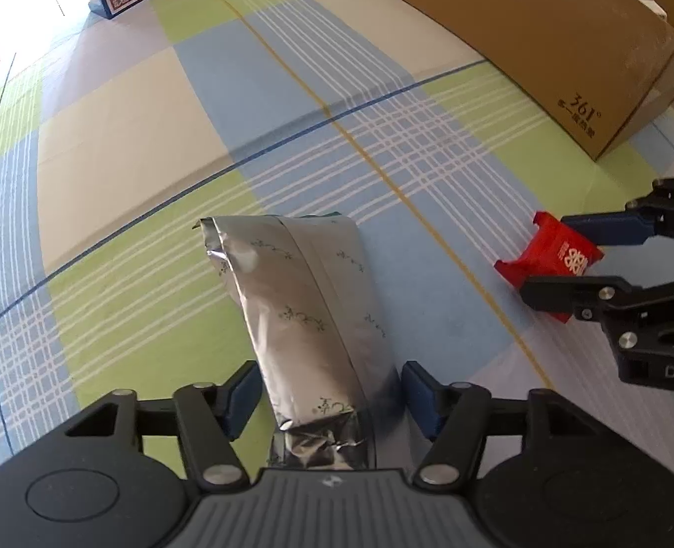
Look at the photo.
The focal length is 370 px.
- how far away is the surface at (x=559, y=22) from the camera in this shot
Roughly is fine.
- 174 mm
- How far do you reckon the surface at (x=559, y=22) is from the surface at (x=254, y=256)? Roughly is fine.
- 250 mm
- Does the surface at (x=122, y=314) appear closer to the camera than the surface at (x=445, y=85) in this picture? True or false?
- true
